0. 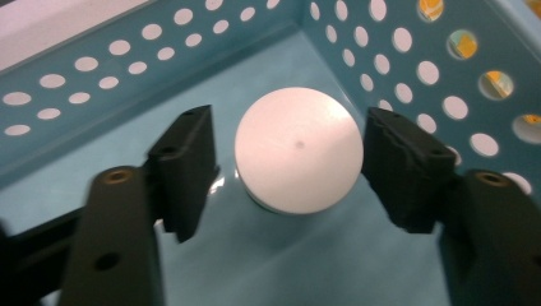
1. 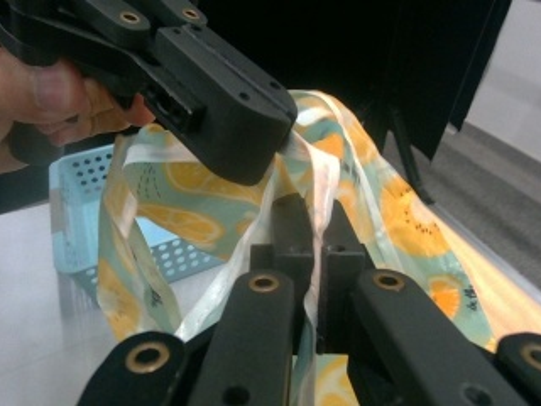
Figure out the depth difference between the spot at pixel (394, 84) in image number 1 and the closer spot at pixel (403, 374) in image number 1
139.7 centimeters

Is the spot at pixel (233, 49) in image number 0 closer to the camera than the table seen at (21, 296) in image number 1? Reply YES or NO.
YES

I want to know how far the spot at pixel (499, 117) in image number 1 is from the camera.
158.8 centimeters

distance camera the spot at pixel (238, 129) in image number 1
8.6 centimeters

